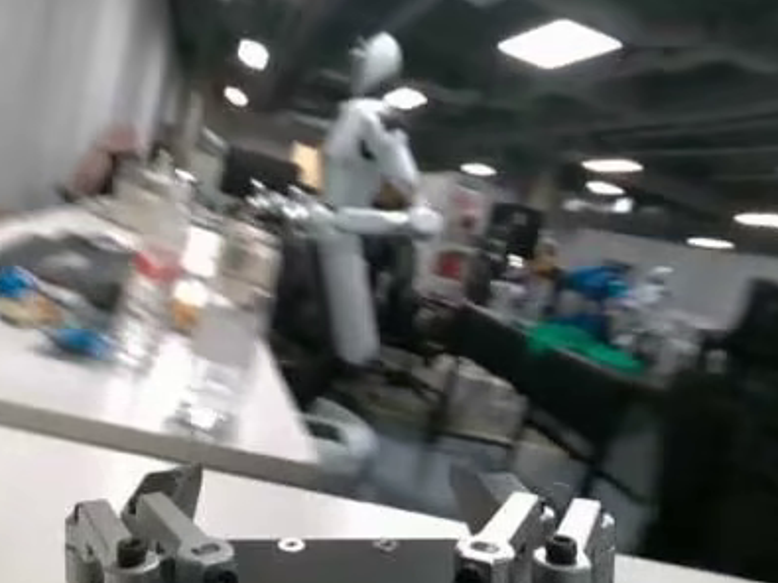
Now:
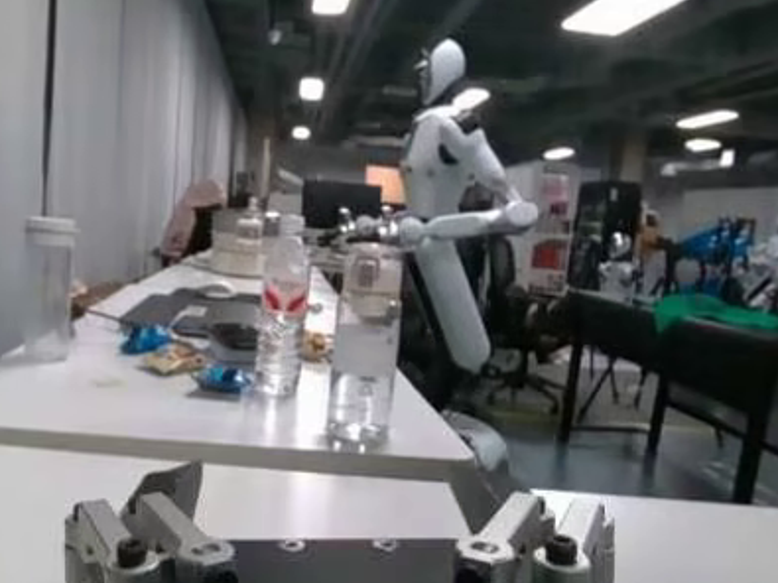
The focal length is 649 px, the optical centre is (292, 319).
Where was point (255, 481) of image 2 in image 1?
[87, 458]
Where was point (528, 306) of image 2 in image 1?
[420, 310]
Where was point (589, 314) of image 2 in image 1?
[474, 328]
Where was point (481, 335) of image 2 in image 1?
[369, 331]
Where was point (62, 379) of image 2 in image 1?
out of view
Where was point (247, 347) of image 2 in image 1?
[113, 309]
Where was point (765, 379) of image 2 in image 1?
[613, 415]
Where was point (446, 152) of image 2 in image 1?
[365, 146]
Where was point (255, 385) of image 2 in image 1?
[112, 352]
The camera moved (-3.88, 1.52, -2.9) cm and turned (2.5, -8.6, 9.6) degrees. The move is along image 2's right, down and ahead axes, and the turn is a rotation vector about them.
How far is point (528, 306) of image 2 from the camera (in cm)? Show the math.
In image 1: (420, 310)
Lens distortion: small
Without the rotation = (420, 310) rotated by (-2.5, 8.6, -9.6) degrees = (523, 308)
Disparity in x = 523 − 528 = -5 px, too small to triangulate
Depth ≈ 353.9 cm
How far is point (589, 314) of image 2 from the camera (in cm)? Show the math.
In image 1: (474, 328)
Lens distortion: small
Without the rotation = (474, 328) rotated by (-2.5, 8.6, -9.6) degrees = (586, 317)
Disparity in x = 586 − 589 = -3 px, too small to triangulate
Depth ≈ 267.1 cm
